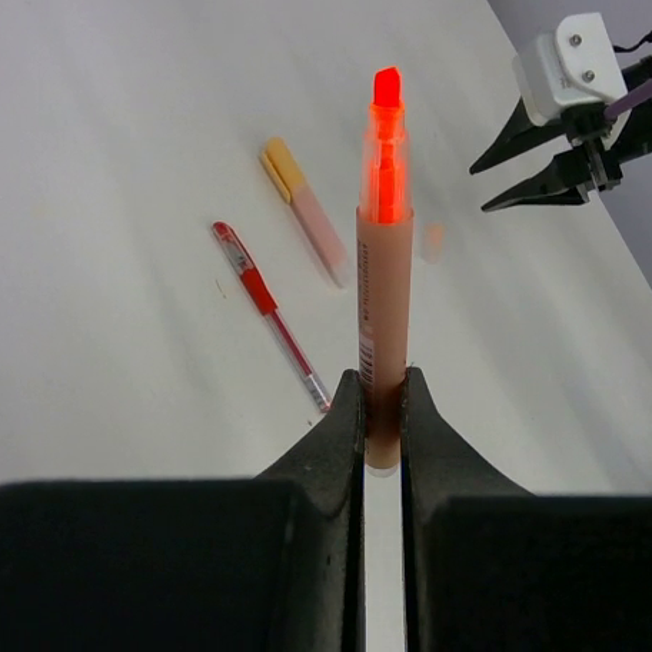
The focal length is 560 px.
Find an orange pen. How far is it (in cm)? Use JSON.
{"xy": [386, 212], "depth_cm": 10.3}
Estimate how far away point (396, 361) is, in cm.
12.8
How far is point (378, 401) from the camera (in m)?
0.118
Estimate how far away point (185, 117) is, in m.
0.379
